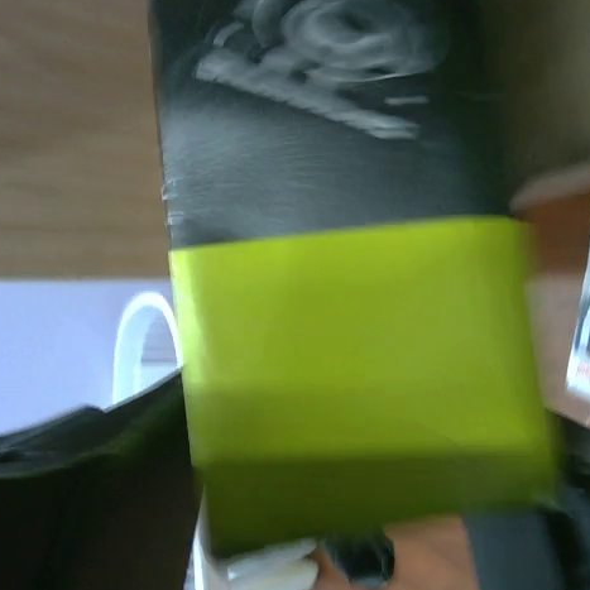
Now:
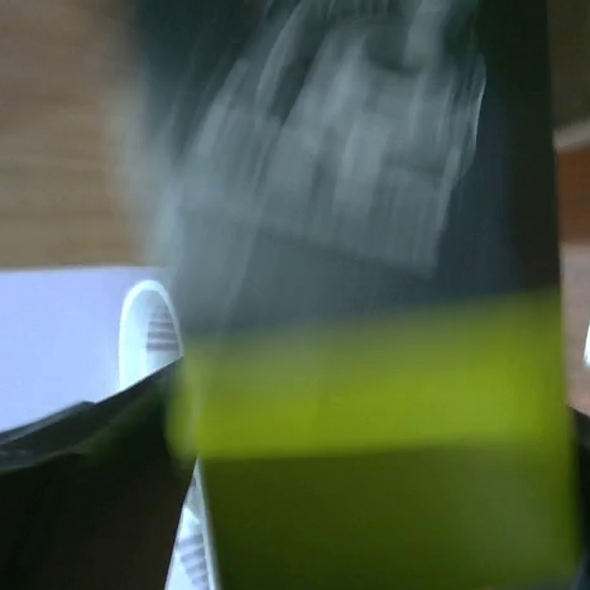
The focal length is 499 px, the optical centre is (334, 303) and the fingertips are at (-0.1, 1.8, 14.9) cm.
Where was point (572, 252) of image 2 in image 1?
[555, 280]
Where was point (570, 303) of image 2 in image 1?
[553, 330]
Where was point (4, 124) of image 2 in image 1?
[40, 146]
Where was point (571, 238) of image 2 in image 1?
[552, 267]
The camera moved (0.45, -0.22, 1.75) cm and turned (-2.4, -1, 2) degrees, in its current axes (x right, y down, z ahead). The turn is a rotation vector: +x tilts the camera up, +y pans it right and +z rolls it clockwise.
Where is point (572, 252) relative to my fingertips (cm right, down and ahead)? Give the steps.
In image 1: (555, 280)
Lens distortion: small
Without the rotation = (555, 280) rotated by (2.4, 1, -2) degrees = (565, 251)
Shift in x = 565 - 572 = -7 px, too small to triangulate
Depth ≈ 31.2 cm
Right of the camera ≈ 15.0 cm
Down from the camera ≈ -3.3 cm
Offset = (right, down, depth) - fingertips = (15.0, -3.3, 31.2) - (-0.1, 1.8, 14.9) = (15.1, -5.1, 16.3) cm
If I closed now, would that point be between the fingertips? no
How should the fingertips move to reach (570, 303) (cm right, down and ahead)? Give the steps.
In image 1: (553, 330)
Lens distortion: small
Without the rotation = (553, 330) rotated by (2.4, 1, -2) degrees = (564, 301)
Shift in x = 564 - 570 = -6 px, too small to triangulate
Depth ≈ 31.6 cm
Right of the camera = (x - centre x) * depth / focal length = (570 - 334) * 31.6 / 499 = 14.9 cm
Down from the camera = (y - centre y) * depth / focal length = (303 - 303) * 31.6 / 499 = 0.0 cm
Offset = (right, down, depth) - fingertips = (14.9, 0.0, 31.6) - (-0.1, 1.8, 14.9) = (15.0, -1.8, 16.7) cm
If I closed now, would that point be between the fingertips? no
